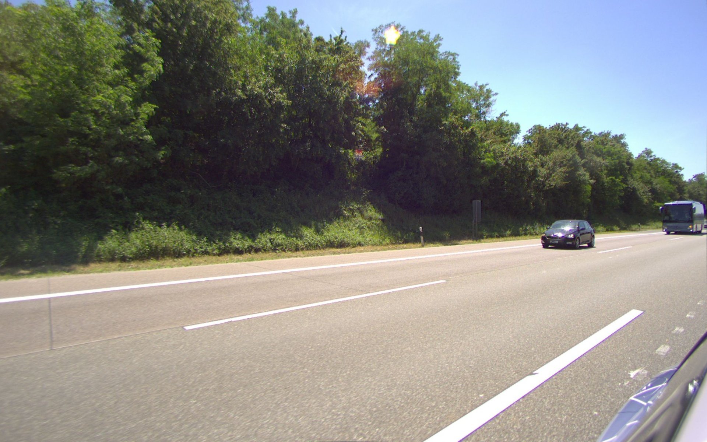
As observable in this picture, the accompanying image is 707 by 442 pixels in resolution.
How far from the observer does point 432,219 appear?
26.9 metres

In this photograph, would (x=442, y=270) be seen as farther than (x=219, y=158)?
No

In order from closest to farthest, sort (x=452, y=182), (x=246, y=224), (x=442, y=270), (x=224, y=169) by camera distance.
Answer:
1. (x=442, y=270)
2. (x=246, y=224)
3. (x=224, y=169)
4. (x=452, y=182)

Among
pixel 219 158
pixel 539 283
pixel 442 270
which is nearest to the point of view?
pixel 539 283

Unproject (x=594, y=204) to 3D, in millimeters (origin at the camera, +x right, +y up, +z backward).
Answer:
(34487, 1699, -51266)

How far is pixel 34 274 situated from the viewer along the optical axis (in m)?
9.53

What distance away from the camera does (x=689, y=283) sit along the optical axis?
8.26m

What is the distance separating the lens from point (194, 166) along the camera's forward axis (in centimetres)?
1919

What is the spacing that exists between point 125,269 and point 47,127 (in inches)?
224

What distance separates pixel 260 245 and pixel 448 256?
7721mm

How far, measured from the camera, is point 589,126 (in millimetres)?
60643

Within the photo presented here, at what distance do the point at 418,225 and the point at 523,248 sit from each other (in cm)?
739

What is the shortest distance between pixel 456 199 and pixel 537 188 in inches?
644

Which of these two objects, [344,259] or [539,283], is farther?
[344,259]

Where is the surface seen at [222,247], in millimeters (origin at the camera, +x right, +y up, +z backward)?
(-5119, -1189, -14770)

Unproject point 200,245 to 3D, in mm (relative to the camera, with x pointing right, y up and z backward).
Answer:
(-5818, -1081, -14343)

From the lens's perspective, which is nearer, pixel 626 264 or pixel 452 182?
pixel 626 264

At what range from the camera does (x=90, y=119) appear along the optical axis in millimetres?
12120

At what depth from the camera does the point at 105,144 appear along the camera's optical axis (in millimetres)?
13984

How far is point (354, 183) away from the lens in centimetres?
2732

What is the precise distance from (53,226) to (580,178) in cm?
5047

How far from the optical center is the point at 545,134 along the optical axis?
151 ft

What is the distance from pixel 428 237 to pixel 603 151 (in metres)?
51.0
